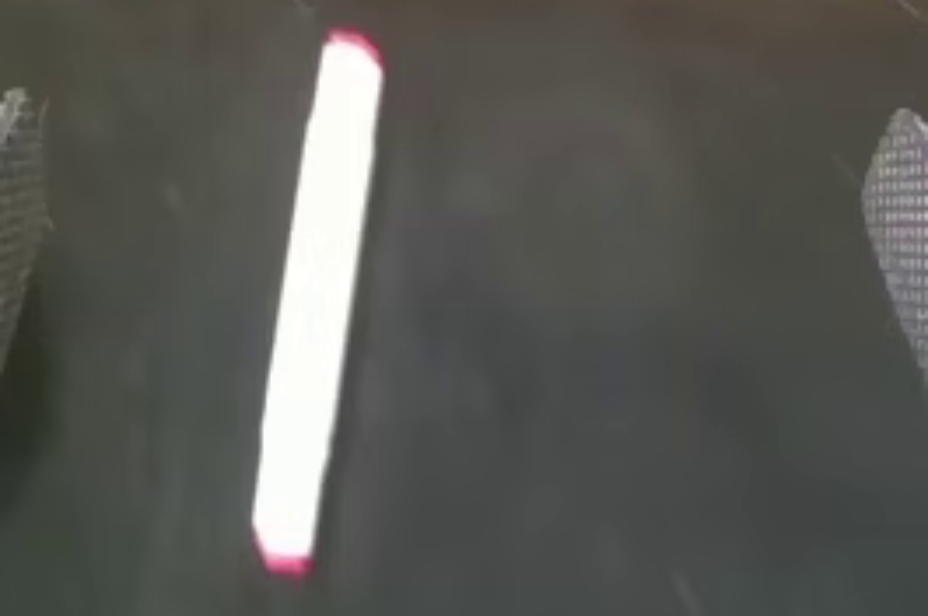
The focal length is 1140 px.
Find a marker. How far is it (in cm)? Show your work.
Position in the image: (320, 292)
Edges: (276, 570), (358, 34)
Size in pixels = sqrt((358 - 276)**2 + (570 - 34)**2) = 542 px
Real size ~ 16.0 cm
Distance from the camera = focal length * real size / size in pixels = 1140 * 16.0 / 542 = 33.7 cm
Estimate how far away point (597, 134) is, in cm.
34.7
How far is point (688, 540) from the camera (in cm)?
31.5
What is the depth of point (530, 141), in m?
0.35
